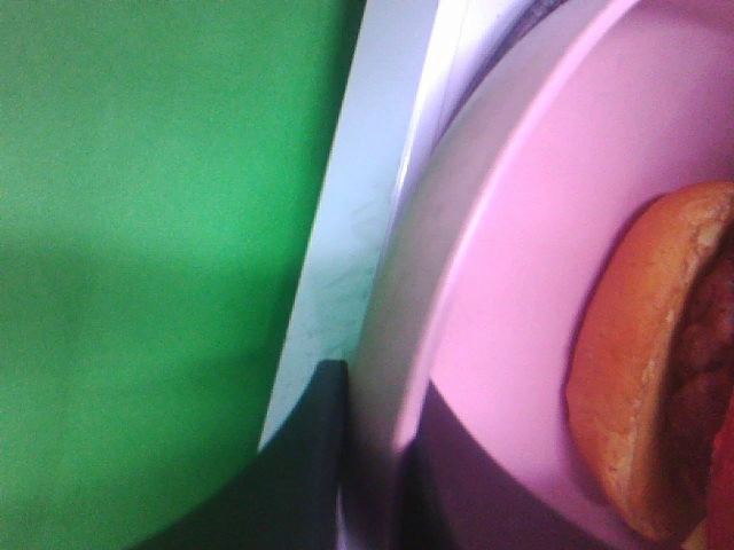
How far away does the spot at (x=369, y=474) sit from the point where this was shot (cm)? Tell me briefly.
9.0 cm or so.
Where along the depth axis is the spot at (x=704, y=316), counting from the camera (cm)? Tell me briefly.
Depth: 14.9 cm.
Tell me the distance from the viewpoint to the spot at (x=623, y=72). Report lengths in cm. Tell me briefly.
The depth is 13.8 cm.
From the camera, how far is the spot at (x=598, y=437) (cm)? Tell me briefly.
15.6 cm or so.
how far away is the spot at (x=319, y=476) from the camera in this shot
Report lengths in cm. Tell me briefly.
About 7.4 cm from the camera.
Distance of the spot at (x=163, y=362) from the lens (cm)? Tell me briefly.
Roughly 14.5 cm.
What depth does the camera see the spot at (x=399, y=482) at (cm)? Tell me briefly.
Estimated at 8.5 cm.
